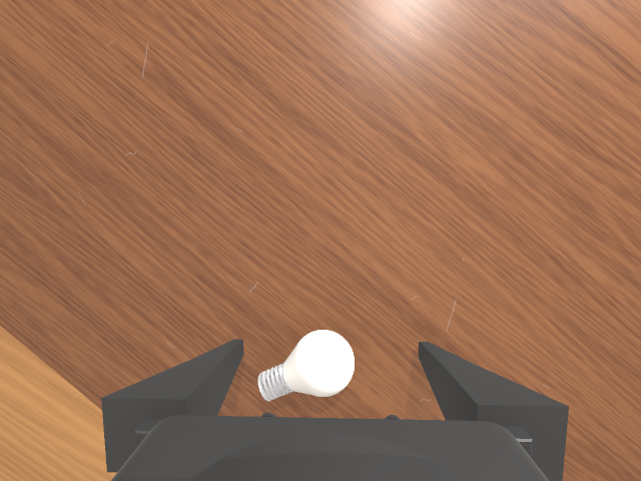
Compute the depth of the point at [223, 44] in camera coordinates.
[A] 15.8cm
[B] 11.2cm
[A] 15.8cm
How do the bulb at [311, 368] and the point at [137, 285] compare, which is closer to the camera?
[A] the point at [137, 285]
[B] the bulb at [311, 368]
[B] the bulb at [311, 368]
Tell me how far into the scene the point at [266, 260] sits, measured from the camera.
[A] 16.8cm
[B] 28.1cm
[A] 16.8cm
